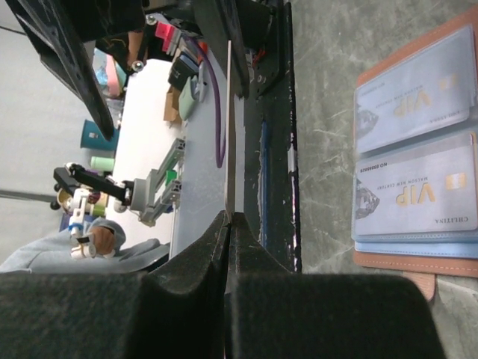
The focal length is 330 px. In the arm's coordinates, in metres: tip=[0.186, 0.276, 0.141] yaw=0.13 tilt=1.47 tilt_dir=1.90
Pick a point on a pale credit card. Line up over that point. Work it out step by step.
Pale credit card: pixel (415, 192)
Spot straight below the gripper: (416, 249)
Gap right in the image ~ 0.011 m
Gap up in the image ~ 0.033 m
Image right, in the arm's axes = (cos(yaw), sin(yaw)) = (cos(0.13), sin(0.13)) = (0.992, 0.130)
Image up, in the arm's axes = (-sin(yaw), cos(yaw)) = (-0.130, 0.992)
Move = gap right * image right + gap up * image up = 0.011 * (0.992, 0.130) + 0.033 * (-0.130, 0.992) = (0.007, 0.034) m
Goal = tip + move = (0.186, 0.276) + (0.007, 0.034) = (0.193, 0.310) m
Distance to move = sqrt(0.007**2 + 0.034**2) = 0.035 m
Already lined up (within 0.02 m)? 0.035 >= 0.02, so no
